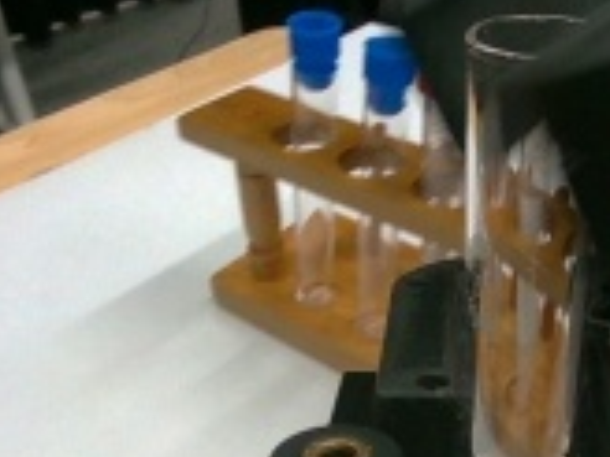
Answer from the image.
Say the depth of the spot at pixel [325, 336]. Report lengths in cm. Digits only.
30.1
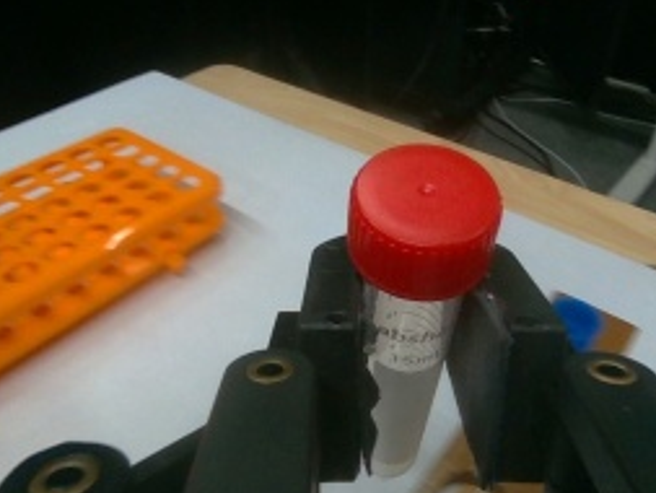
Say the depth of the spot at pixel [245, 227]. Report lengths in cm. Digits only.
41.4
